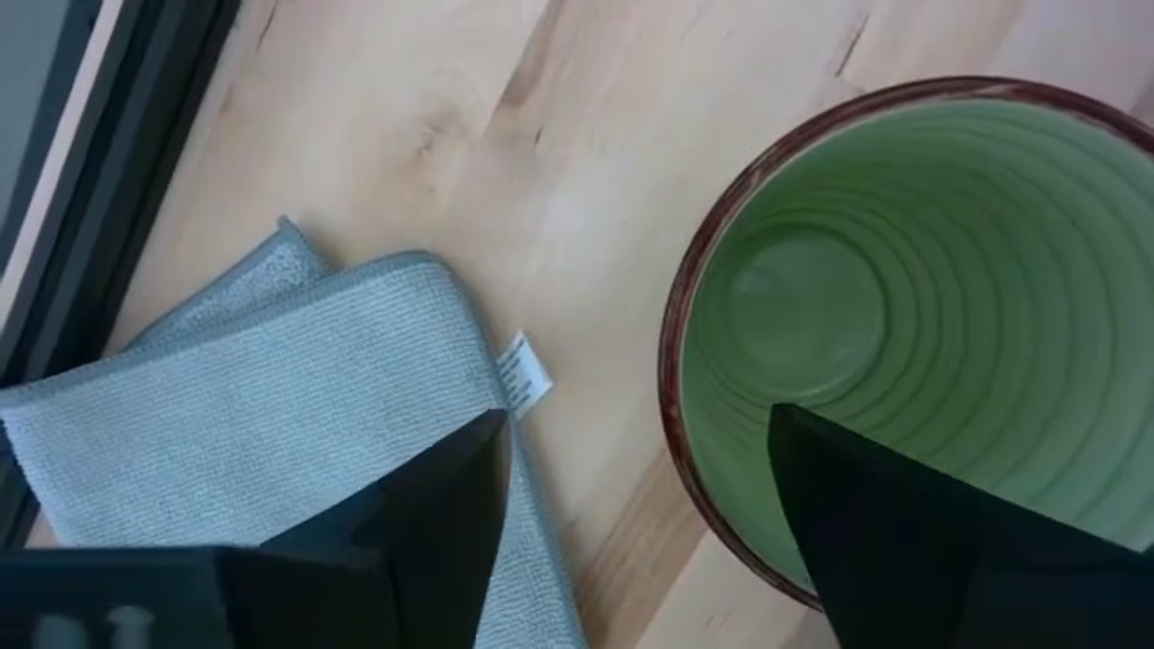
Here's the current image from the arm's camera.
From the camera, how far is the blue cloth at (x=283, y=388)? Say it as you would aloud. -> Eight inches.
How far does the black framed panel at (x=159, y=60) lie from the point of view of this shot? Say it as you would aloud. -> Eight inches.
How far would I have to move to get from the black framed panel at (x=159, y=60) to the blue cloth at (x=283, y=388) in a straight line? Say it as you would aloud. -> Five inches.
